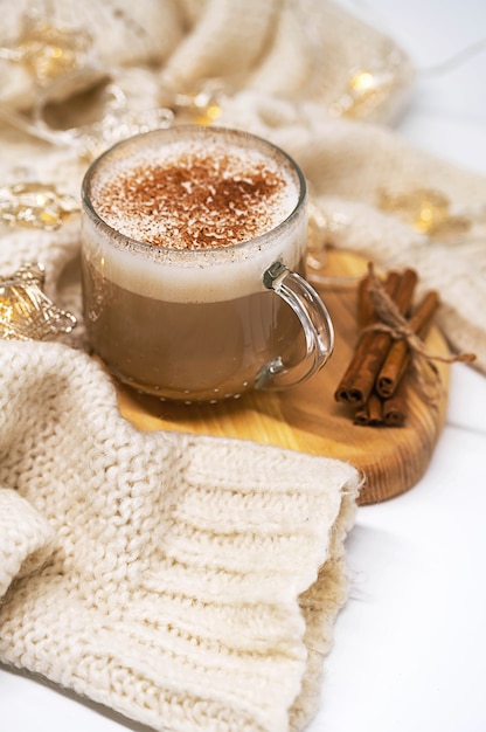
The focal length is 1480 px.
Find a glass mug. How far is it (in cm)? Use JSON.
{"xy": [199, 266], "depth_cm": 54.8}
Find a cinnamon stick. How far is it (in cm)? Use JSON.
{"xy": [374, 343], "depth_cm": 62.1}
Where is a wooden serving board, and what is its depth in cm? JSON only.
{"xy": [318, 408], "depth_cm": 60.4}
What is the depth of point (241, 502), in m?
0.556
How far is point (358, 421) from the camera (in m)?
0.597
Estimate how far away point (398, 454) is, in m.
0.583
